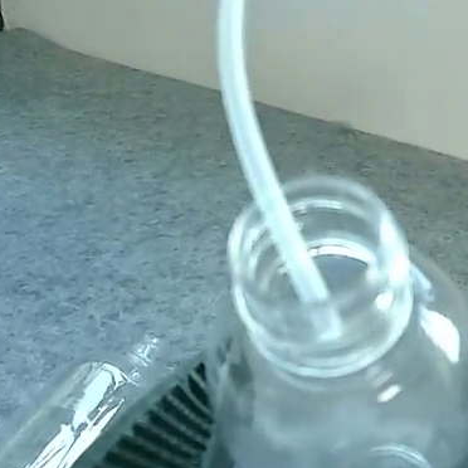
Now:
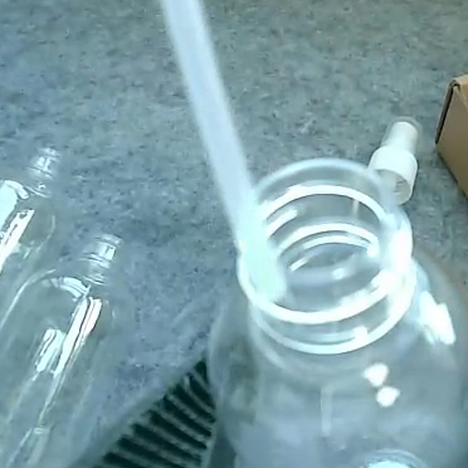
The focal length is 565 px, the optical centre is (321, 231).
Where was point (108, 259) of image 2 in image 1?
hidden
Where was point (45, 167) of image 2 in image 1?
[144, 355]
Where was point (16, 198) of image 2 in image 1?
[110, 383]
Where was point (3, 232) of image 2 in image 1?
[89, 419]
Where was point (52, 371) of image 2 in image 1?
out of view
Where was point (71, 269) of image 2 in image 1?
out of view
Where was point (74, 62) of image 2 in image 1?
[187, 256]
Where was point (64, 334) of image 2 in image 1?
out of view
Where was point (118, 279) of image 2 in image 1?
out of view
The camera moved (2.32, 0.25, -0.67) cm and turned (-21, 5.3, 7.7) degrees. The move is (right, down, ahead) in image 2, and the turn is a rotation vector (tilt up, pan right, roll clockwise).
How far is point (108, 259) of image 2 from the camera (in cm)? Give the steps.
Match in image 1: hidden, so can't triangulate
Depth by eye: about 24.2 cm
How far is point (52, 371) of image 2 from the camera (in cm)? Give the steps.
Match in image 1: out of view, so can't triangulate
Depth by eye: about 21.2 cm
